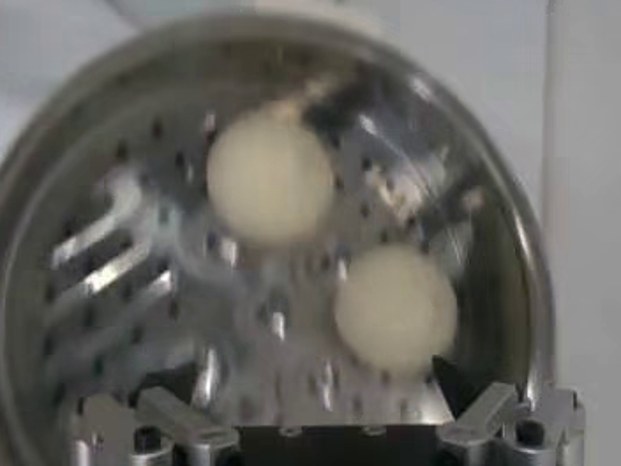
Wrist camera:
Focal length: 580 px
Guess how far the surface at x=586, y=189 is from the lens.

About 56.7cm.

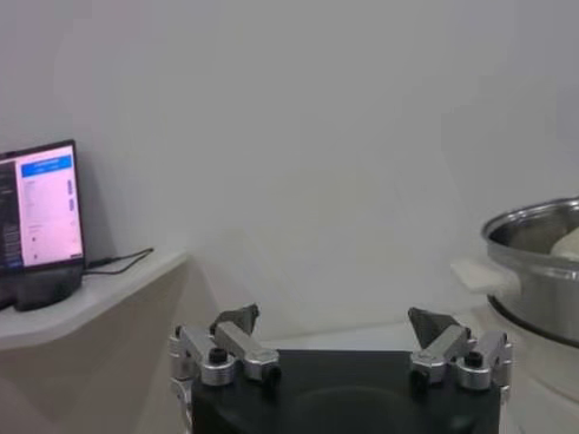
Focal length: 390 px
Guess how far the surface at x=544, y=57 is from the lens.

About 59.1cm.

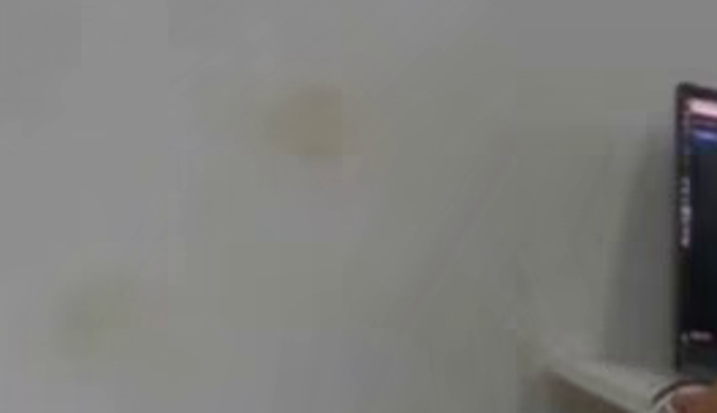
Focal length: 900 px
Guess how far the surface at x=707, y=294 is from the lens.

About 74.4cm.

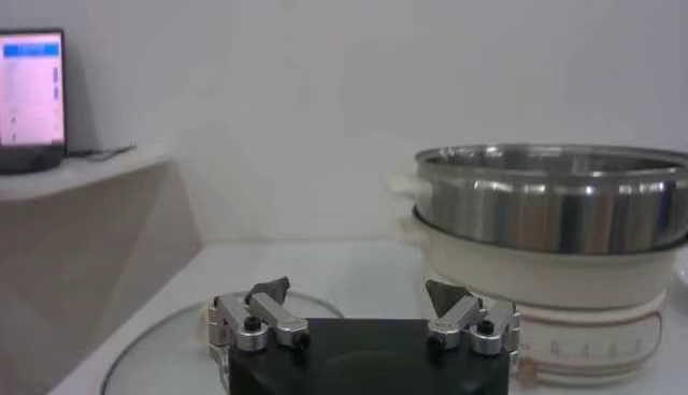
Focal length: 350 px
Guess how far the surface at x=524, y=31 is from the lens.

About 67.1cm.

